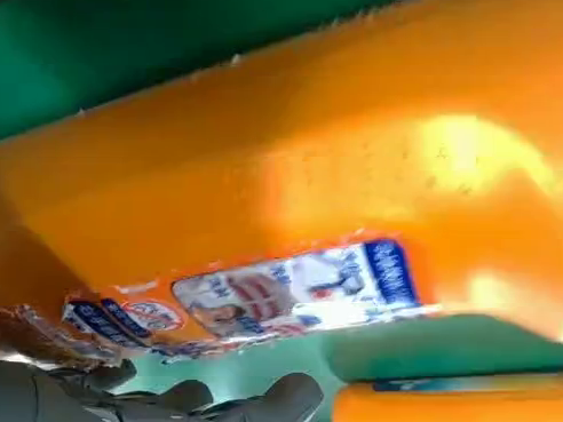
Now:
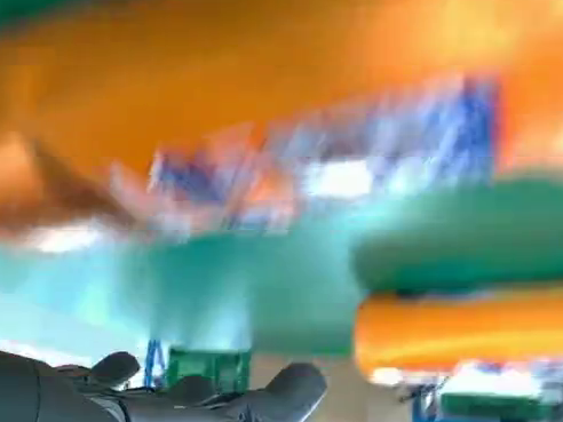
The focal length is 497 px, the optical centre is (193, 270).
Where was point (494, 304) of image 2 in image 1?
[472, 398]
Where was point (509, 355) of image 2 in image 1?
out of view
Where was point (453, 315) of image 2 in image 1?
[432, 409]
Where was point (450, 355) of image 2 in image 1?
out of view
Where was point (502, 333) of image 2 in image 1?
out of view
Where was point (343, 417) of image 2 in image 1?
out of view
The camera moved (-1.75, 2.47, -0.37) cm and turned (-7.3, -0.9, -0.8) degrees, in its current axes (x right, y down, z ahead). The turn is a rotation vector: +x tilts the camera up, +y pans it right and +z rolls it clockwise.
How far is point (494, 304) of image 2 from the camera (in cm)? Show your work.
In image 1: (472, 398)
Lens distortion: small
Corrected for the turn = (472, 398) rotated by (7.3, 0.9, 0.8) degrees = (474, 337)
Parallax in y = 337 - 304 = 33 px
Pixels from centre = 337 - 270 = 67 px
Depth = (focal length * move down - pixels from centre * move ahead) / parallax = (497 * 2.47 - 67 * (-0.37)) / 33 = (1227.59 - (-24.79)) / 33 = 1252.38 / 33 = 38.0 cm
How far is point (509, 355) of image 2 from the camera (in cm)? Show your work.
In image 1: out of view, so can't triangulate
Depth by eye: about 35.7 cm
